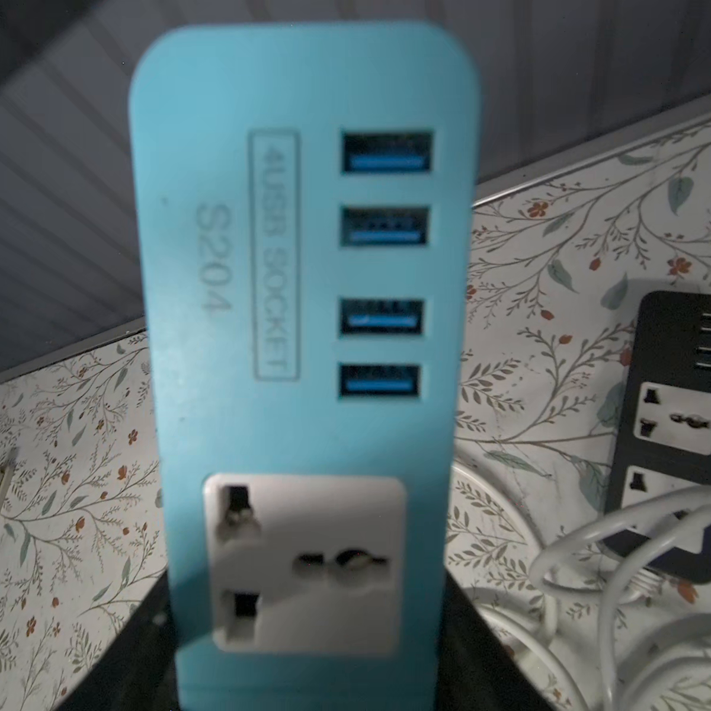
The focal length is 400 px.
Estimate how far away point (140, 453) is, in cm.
46.6
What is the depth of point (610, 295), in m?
0.297
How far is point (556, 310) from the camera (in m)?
0.311
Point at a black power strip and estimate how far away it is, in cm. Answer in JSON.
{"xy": [675, 428], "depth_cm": 22.7}
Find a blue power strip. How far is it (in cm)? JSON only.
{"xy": [307, 131], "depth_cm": 5.4}
